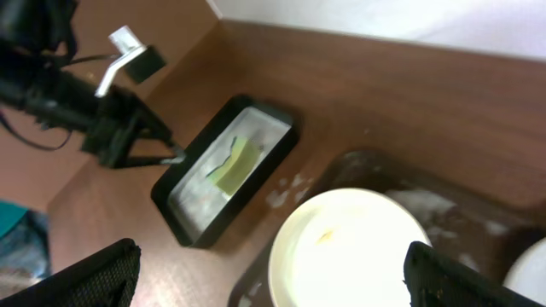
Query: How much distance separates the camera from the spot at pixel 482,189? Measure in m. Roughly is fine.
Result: 0.30 m
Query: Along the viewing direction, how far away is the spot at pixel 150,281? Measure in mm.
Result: 465 mm
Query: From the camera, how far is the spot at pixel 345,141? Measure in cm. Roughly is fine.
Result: 43 cm
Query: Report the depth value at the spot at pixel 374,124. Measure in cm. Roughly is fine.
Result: 42 cm
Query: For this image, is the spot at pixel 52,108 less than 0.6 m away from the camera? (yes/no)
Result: Yes
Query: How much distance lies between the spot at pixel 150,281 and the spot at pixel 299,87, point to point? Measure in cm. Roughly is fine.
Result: 44 cm
